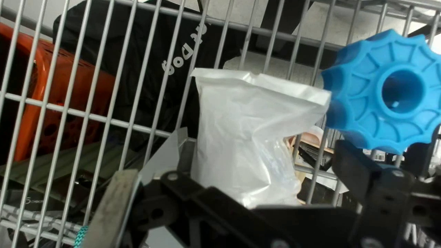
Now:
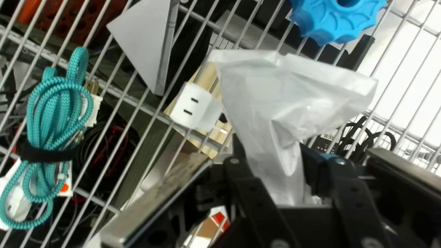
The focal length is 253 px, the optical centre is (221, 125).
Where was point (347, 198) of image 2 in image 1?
on the gripper
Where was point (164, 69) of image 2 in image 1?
hidden
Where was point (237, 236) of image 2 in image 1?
on the gripper
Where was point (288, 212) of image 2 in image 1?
on the gripper
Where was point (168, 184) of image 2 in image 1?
on the gripper
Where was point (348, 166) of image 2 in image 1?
on the gripper
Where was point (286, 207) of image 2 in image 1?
on the gripper
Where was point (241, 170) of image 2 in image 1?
on the gripper
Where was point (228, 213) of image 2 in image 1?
on the gripper
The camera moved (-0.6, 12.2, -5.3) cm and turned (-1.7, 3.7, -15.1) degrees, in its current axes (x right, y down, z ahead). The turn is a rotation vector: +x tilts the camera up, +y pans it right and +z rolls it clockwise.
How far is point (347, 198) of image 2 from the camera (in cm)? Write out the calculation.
Match in image 1: it moves with the camera, so can't triangulate
Depth by eye ≈ 9.2 cm
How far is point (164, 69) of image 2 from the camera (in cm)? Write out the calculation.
Match in image 1: hidden, so can't triangulate
Depth by eye ≈ 25.7 cm
